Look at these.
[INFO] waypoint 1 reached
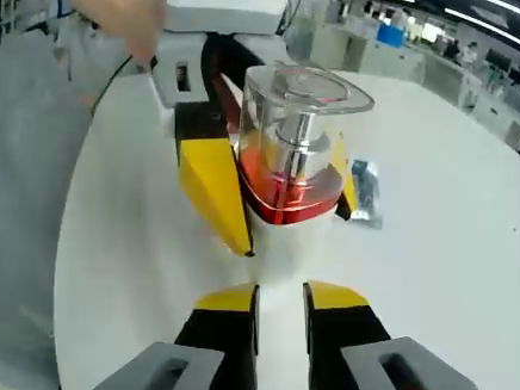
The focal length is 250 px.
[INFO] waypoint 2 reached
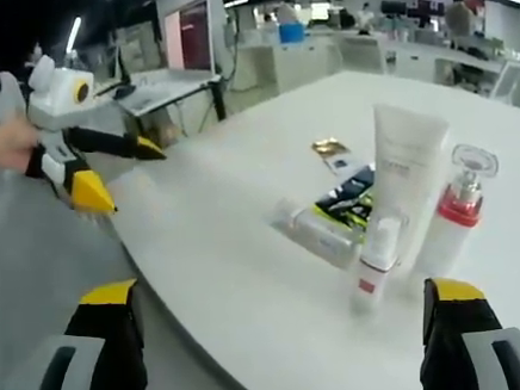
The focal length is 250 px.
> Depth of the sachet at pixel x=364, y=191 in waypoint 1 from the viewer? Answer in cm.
29.2
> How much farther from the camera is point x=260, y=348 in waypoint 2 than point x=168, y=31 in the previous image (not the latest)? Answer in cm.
9.6
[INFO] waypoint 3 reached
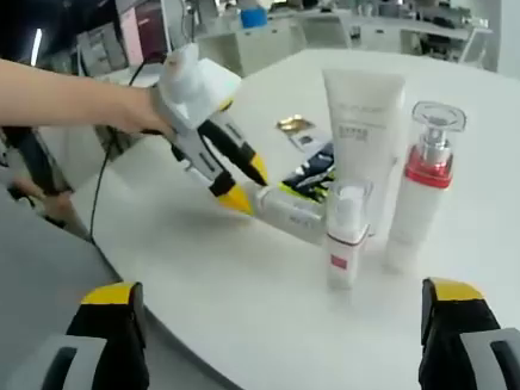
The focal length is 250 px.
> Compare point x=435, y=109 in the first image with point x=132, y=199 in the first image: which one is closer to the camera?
point x=132, y=199 in the first image
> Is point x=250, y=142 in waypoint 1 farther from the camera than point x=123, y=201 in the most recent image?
no
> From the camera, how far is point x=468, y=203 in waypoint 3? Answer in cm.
25.5
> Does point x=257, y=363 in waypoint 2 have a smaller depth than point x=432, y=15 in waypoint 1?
yes
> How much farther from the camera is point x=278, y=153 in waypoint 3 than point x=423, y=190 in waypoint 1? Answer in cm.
11.4
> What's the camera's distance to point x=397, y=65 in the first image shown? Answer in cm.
203.4
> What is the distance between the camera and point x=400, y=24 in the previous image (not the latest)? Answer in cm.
355.0
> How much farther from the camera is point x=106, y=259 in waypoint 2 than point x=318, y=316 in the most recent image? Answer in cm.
9.6
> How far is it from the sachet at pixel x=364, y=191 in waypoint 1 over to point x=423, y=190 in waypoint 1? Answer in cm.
11.5
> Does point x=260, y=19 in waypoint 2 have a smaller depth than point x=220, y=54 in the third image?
no
